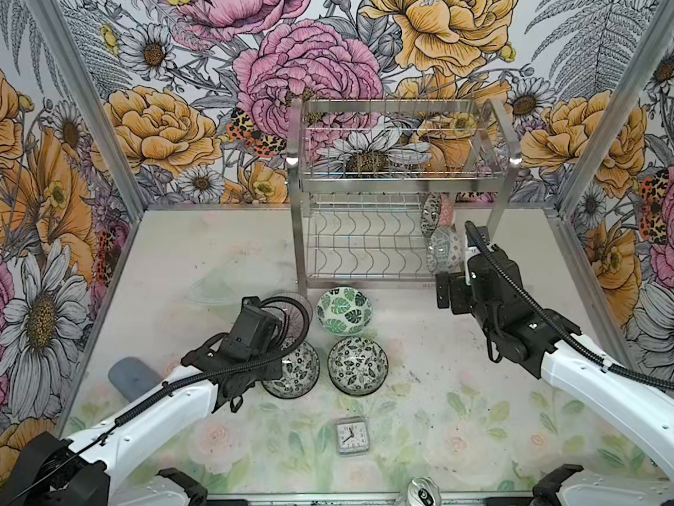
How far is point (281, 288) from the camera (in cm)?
106.6
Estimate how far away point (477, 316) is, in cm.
67.5
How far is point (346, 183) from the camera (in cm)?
116.2
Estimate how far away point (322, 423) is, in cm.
86.2
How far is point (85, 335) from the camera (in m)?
1.004
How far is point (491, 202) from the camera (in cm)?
128.6
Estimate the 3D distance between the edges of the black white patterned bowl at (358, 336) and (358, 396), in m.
0.114
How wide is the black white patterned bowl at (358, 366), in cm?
12.1
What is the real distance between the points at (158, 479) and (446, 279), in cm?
53.5
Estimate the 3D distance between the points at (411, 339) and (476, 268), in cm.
40.0
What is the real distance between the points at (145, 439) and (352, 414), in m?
0.473
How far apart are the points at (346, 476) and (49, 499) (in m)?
0.495
